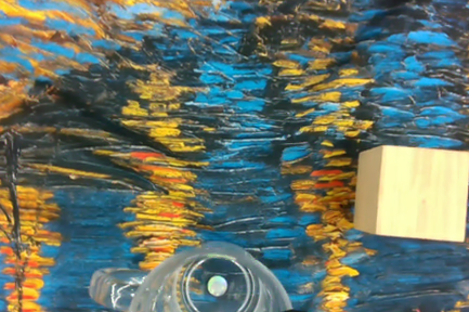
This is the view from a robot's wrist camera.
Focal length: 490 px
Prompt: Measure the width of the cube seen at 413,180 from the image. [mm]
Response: About 75 millimetres.

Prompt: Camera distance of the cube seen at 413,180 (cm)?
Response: About 33.2 centimetres.

